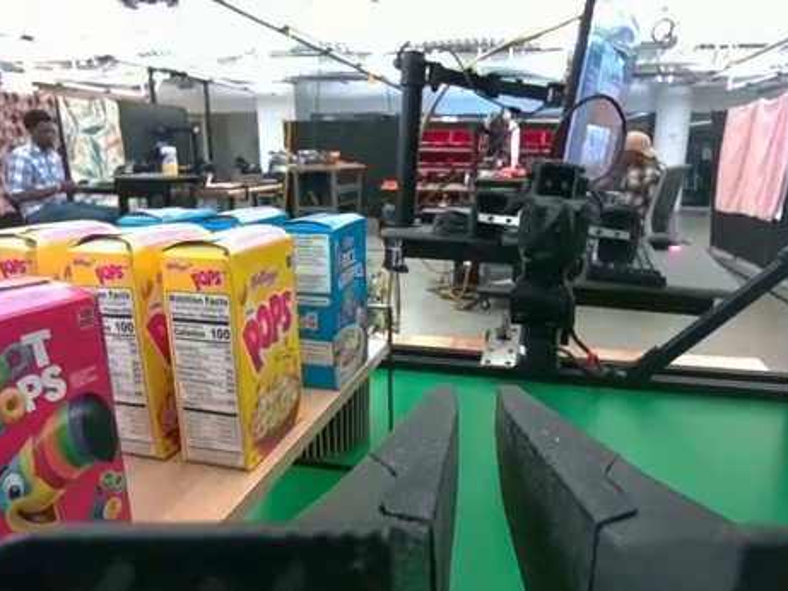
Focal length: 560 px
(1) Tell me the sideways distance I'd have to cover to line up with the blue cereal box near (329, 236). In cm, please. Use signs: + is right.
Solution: -8
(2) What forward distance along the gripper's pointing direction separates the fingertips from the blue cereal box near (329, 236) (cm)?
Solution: 27
